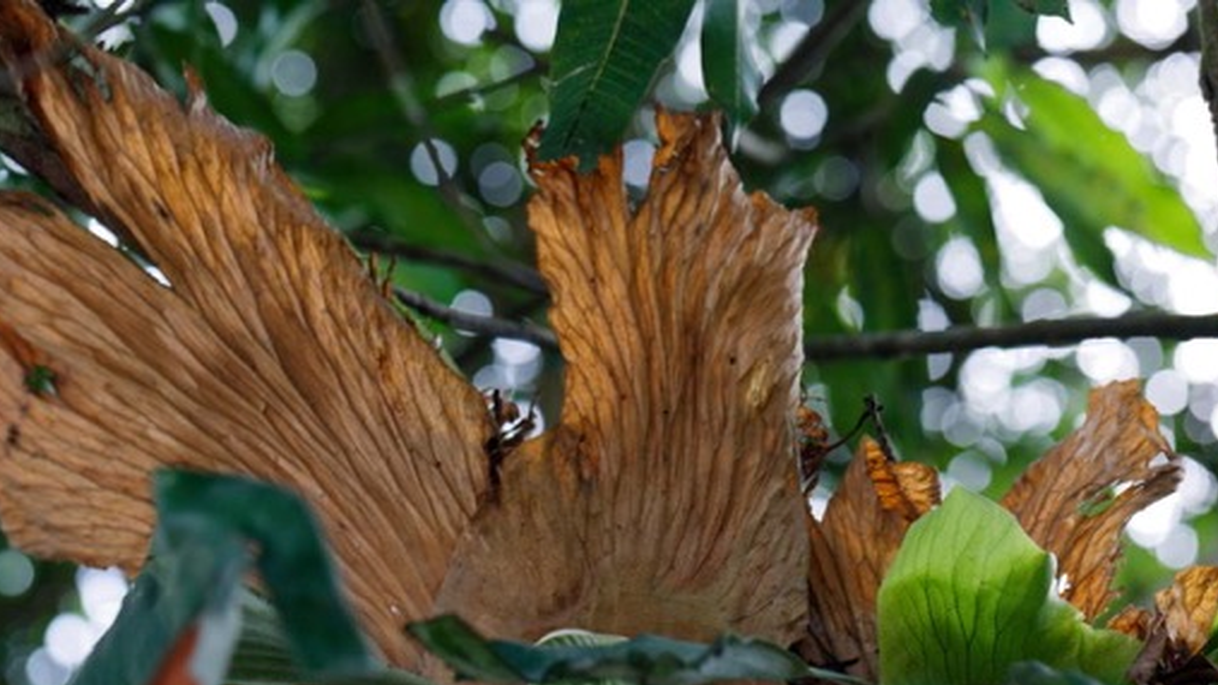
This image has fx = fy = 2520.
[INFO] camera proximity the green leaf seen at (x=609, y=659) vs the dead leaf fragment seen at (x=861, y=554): the green leaf
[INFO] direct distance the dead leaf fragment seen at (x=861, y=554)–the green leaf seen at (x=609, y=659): 298 mm
